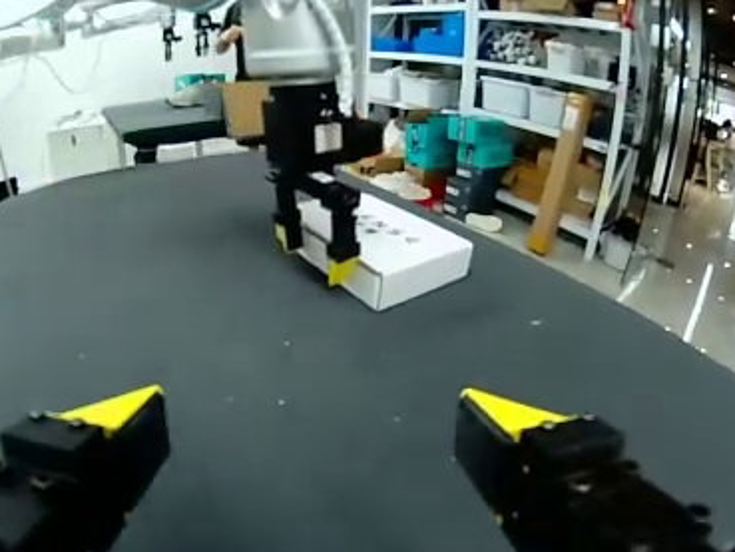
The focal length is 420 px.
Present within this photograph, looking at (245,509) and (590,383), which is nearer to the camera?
(245,509)

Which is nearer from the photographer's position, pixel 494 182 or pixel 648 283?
pixel 648 283

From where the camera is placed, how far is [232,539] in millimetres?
196

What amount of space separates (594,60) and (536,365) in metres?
2.73

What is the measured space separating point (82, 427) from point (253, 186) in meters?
0.71

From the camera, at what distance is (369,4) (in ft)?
10.60

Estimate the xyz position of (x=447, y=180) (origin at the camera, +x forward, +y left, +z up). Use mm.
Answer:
(2909, -582, 672)

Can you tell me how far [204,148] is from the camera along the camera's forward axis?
2.90m

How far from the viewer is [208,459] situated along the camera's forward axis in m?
0.24

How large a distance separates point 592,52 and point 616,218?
1.09 metres

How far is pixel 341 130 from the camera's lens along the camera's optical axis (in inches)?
14.04

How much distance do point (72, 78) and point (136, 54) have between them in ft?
1.81

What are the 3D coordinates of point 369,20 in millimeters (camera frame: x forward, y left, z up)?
(3327, -83, 2323)

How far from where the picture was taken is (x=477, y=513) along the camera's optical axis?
0.747 ft

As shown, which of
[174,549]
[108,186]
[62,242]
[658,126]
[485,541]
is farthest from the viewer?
[658,126]

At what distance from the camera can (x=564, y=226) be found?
2.42 metres

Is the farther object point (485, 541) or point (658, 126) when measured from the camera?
point (658, 126)

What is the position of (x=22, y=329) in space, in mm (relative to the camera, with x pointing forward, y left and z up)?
(311, 340, -65)

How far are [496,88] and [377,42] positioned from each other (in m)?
1.37

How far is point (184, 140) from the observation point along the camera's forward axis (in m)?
1.37

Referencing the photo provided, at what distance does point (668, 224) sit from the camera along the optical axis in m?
2.64

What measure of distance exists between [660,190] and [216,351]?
2538 mm

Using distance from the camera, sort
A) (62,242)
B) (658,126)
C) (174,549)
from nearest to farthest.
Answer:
(174,549)
(62,242)
(658,126)
